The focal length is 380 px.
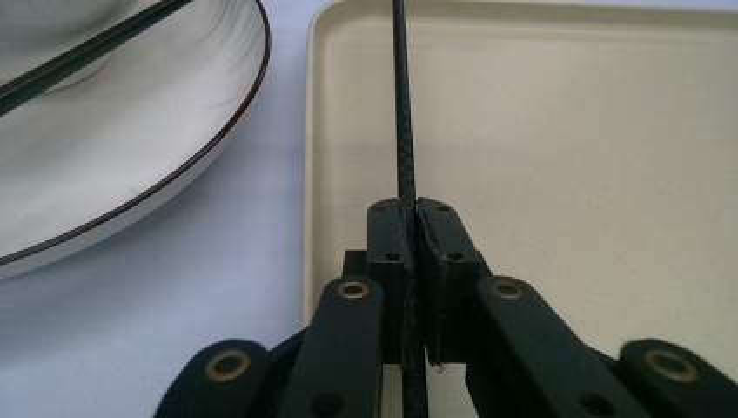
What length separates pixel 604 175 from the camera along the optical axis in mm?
154

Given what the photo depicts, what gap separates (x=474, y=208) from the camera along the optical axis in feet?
0.45

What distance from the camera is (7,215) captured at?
0.381 feet

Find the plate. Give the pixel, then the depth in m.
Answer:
(174, 131), 0.141 m

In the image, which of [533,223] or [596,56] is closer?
[533,223]

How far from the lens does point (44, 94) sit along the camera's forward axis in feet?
0.47

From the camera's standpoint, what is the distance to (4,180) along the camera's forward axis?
0.409 feet

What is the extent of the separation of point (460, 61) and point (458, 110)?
37 millimetres

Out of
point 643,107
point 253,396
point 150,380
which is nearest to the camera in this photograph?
point 253,396

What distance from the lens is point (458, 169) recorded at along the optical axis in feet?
0.48

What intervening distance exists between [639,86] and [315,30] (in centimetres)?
16.4

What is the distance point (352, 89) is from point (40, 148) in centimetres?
11.9

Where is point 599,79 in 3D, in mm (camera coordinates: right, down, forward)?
(117, -66, 190)

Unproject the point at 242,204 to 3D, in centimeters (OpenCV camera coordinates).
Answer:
(-4.5, -0.2, 13.3)

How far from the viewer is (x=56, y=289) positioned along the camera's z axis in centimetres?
11.1

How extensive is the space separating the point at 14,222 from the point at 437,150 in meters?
0.14

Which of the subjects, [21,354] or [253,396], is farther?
[21,354]

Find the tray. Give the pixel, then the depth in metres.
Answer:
[312, 175], 0.127 metres

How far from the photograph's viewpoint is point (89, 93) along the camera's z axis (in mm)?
148
